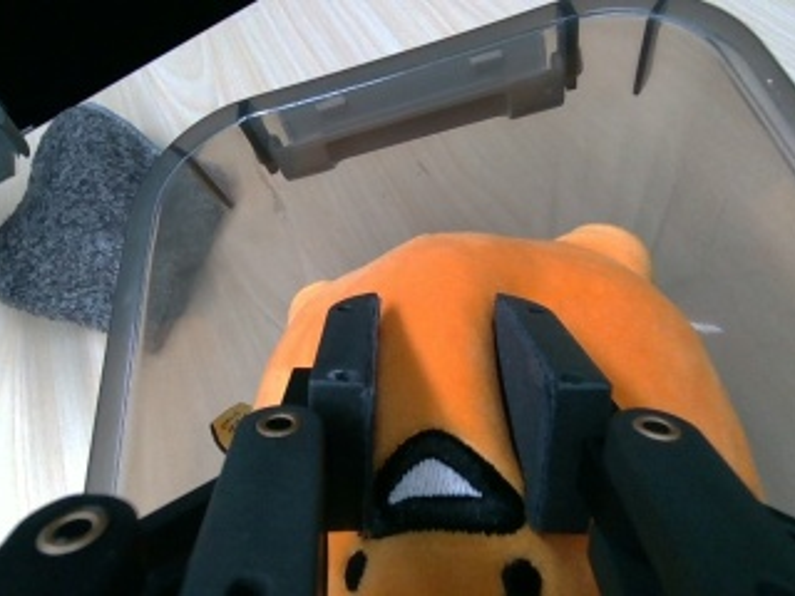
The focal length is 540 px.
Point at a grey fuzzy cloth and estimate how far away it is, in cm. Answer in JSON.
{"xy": [43, 261], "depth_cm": 29.3}
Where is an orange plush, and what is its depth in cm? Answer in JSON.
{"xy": [445, 351], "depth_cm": 9.1}
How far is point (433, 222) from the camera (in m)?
0.28
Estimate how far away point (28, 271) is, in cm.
29.6
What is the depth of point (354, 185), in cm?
30.6
